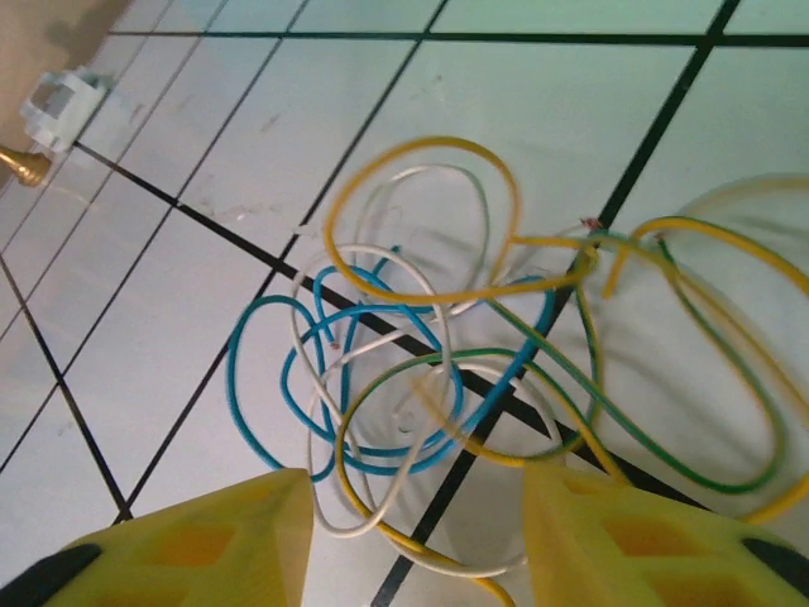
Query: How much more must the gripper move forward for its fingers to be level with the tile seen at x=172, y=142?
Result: About 21.5 centimetres.
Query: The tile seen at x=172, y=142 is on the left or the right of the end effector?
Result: The tile seen at x=172, y=142? left.
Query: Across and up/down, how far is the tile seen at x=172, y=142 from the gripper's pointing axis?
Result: It's 13.0 centimetres to the left and 3.3 centimetres up.
